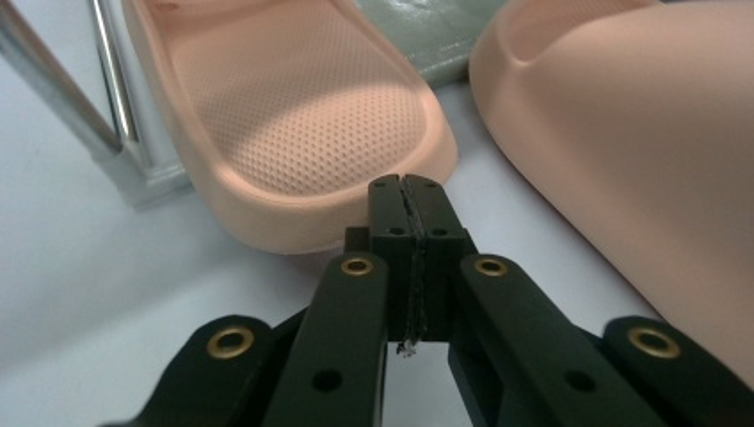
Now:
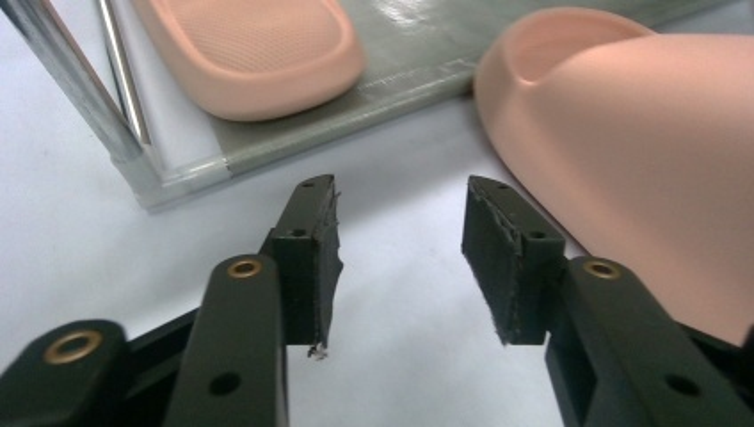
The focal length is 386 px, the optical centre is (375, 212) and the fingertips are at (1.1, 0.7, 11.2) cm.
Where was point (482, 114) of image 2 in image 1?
[477, 100]
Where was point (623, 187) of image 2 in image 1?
[619, 169]
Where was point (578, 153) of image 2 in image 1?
[574, 135]
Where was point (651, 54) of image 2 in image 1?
[653, 25]
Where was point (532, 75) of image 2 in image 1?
[527, 55]
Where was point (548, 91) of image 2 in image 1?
[543, 71]
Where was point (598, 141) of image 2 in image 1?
[594, 121]
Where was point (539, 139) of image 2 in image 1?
[535, 123]
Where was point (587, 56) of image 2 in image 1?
[584, 31]
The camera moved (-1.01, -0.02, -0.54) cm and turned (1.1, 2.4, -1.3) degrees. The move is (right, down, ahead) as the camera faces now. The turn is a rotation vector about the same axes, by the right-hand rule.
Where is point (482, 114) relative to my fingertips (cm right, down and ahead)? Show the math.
In image 1: (477, 100)
Lens distortion: small
Without the rotation = (477, 100) rotated by (-1.1, -2.4, 1.3) degrees = (462, 111)
Parallax in x = 462 - 482 = -20 px
Pixels from centre = 462 - 375 = 87 px
Depth = (focal length * move right - pixels from centre * move ahead) / parallax = (386 * (-1.01) - 87 * (-0.54)) / (-20) = (-389.86 - (-46.98)) / (-20) = -342.88 / (-20) = 17.1 cm
Right of the camera = (x - centre x) * depth / focal length = (482 - 375) * 17.1 / 386 = 4.7 cm
Down from the camera = (y - centre y) * depth / focal length = (114 - 212) * 17.1 / 386 = -4.3 cm
From the fingertips = (right, down, depth) - fingertips = (4.7, -4.3, 17.1) - (1.1, 0.7, 11.2) = (3.6, -5.0, 5.9) cm
Is that point where the fingertips would close? no
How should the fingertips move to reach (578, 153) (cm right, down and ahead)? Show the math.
In image 1: (574, 135)
Lens distortion: small
Without the rotation = (574, 135) rotated by (-1.1, -2.4, 1.3) degrees = (555, 148)
Parallax in x = 555 - 578 = -23 px
Pixels from centre = 555 - 375 = 180 px
Depth = (focal length * move right - pixels from centre * move ahead) / parallax = (386 * (-1.01) - 180 * (-0.54)) / (-23) = (-389.86 - (-97.2)) / (-23) = -292.66 / (-23) = 12.7 cm
Right of the camera = (x - centre x) * depth / focal length = (578 - 375) * 12.7 / 386 = 6.7 cm
Down from the camera = (y - centre y) * depth / focal length = (153 - 212) * 12.7 / 386 = -1.9 cm
From the fingertips = (right, down, depth) - fingertips = (6.7, -1.9, 12.7) - (1.1, 0.7, 11.2) = (5.6, -2.6, 1.5) cm
Is that point where the fingertips would close? no
